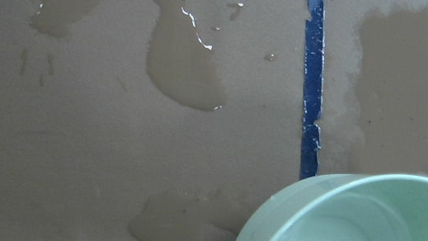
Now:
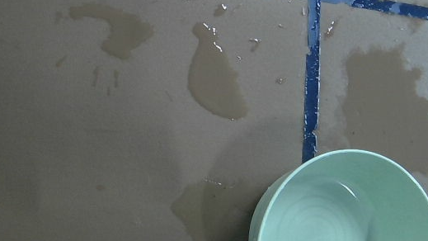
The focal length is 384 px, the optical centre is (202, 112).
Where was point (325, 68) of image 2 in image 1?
[331, 38]
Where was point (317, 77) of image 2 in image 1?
[321, 51]
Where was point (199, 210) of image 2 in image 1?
[165, 228]
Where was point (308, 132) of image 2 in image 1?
[309, 123]
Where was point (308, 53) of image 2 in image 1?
[309, 18]
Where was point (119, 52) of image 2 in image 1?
[53, 28]
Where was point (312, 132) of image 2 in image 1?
[313, 123]
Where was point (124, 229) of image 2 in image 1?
out of view
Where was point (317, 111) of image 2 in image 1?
[320, 95]
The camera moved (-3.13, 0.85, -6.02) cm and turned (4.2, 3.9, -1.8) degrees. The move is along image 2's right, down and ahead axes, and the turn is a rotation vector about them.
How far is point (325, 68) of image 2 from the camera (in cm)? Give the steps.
In image 1: (331, 38)
Lens distortion: small
Without the rotation = (331, 38) rotated by (-4.2, -3.9, 1.8) degrees = (303, 72)
Parallax in x = 303 - 325 = -22 px
Pixels from centre = 303 - 202 = 101 px
Depth = (focal length × move right - pixels from centre × move ahead) / parallax = (384 × (-3.13) - 101 × (-6.02)) / (-22) = (-1201.92 - (-608.02)) / (-22) = -593.9 / (-22) = 27.0 cm
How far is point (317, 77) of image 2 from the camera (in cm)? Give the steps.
In image 1: (321, 51)
Lens distortion: small
Without the rotation = (321, 51) rotated by (-4.2, -3.9, 1.8) degrees = (293, 84)
Parallax in x = 293 - 317 = -24 px
Pixels from centre = 293 - 202 = 91 px
Depth = (focal length × move right - pixels from centre × move ahead) / parallax = (384 × (-3.13) - 91 × (-6.02)) / (-24) = (-1201.92 - (-547.82)) / (-24) = -654.1 / (-24) = 27.3 cm
